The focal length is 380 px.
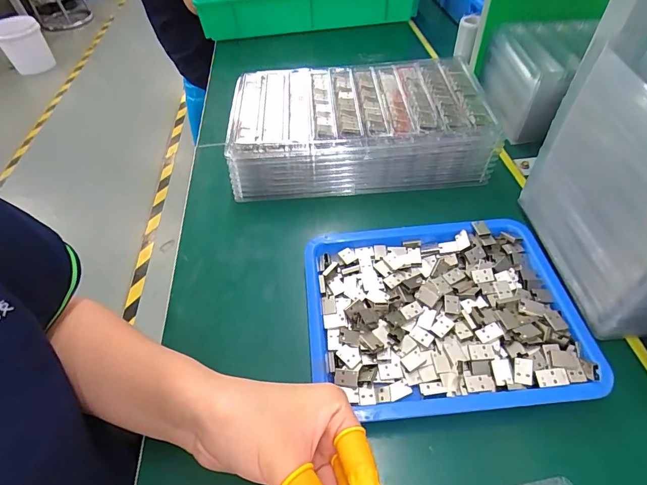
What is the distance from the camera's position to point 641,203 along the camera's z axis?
40.1cm

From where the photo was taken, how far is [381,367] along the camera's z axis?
29.9 cm

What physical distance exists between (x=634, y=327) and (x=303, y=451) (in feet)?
0.896

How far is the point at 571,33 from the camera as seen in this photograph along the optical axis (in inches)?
20.55

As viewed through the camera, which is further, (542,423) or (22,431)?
(542,423)

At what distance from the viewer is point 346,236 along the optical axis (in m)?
0.375

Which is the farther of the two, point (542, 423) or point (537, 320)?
point (537, 320)

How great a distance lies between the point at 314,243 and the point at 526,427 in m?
0.223

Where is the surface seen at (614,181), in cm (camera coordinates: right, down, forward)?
(29.7, -6.2, 38.7)

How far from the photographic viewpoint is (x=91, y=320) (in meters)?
0.305

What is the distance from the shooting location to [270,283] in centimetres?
36.5

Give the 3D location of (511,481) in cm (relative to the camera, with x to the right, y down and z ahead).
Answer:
(12.5, 15.9, 25.3)

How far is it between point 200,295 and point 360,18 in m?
0.868

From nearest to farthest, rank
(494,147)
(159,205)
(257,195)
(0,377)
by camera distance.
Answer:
(0,377)
(494,147)
(257,195)
(159,205)

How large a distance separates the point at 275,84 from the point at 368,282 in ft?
0.997

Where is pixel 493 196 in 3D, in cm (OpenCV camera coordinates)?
(20.1, -5.4, 44.8)

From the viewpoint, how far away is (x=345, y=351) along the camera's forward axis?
304 mm

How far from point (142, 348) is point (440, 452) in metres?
0.221

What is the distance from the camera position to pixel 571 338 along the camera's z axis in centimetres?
29.0

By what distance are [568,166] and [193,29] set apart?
39.67 inches

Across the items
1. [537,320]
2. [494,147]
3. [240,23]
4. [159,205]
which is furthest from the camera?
[159,205]

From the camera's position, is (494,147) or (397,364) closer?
(397,364)

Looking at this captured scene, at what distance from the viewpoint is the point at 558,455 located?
255mm
